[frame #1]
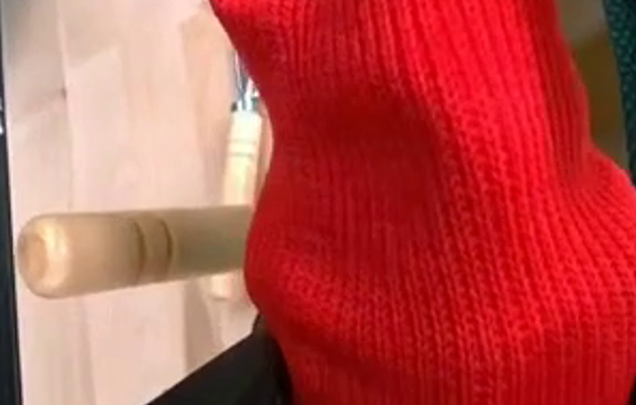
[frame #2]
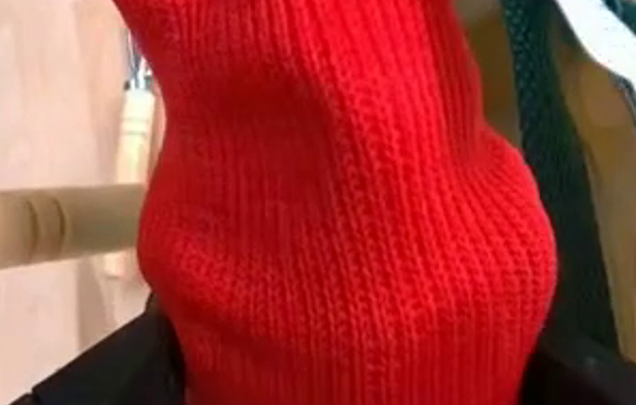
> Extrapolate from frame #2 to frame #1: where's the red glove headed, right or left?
right
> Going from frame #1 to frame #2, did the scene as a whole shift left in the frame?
yes
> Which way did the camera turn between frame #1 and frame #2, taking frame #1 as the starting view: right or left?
right
